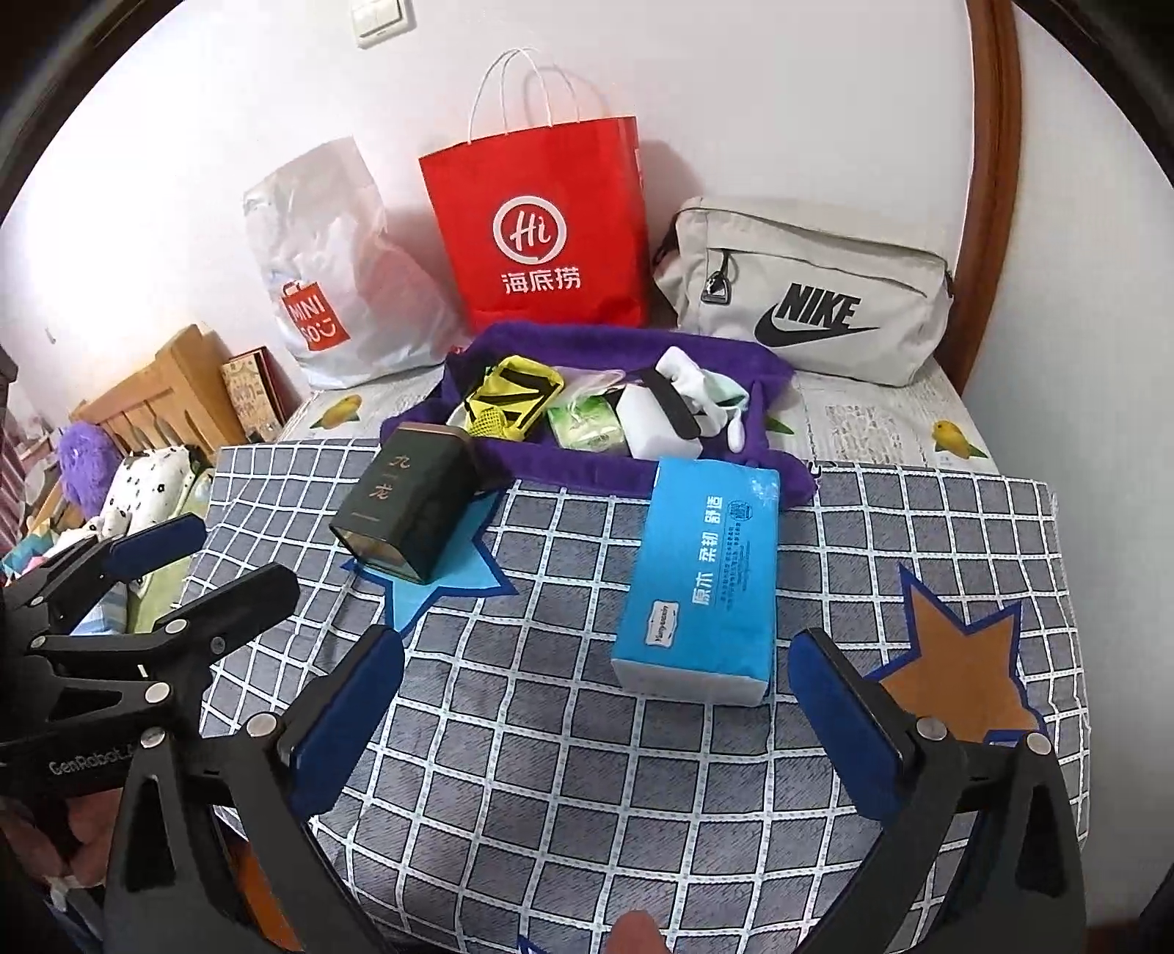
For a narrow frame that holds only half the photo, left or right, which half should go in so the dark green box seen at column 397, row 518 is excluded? right
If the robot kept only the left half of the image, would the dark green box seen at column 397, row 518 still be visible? yes
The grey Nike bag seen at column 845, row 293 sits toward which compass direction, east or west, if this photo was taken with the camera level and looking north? east
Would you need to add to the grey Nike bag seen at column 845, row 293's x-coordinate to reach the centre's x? no
